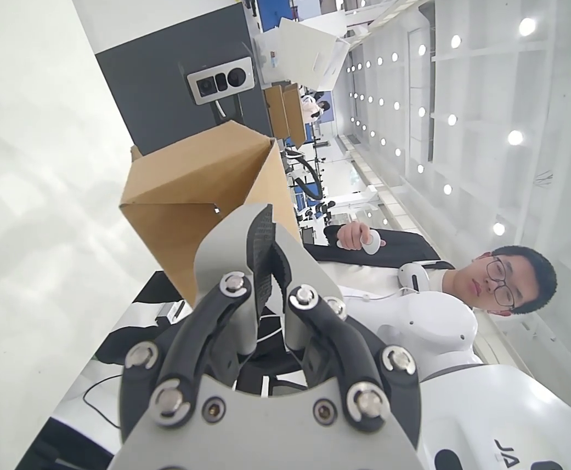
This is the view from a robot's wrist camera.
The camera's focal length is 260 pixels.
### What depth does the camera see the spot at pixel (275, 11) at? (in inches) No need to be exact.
201

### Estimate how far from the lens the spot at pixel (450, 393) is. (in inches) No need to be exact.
12

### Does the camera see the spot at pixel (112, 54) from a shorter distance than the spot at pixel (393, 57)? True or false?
True.

